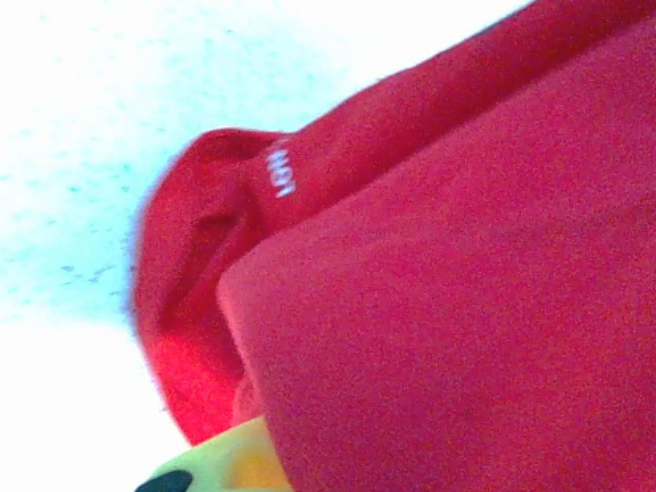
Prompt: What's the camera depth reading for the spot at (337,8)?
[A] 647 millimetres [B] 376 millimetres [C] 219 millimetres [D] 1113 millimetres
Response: [B] 376 millimetres

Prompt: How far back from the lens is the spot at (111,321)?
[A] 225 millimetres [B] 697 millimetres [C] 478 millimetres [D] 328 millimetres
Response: [A] 225 millimetres

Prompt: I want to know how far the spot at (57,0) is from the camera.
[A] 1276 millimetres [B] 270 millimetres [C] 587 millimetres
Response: [B] 270 millimetres

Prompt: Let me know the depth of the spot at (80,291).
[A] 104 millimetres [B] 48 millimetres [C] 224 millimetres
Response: [C] 224 millimetres

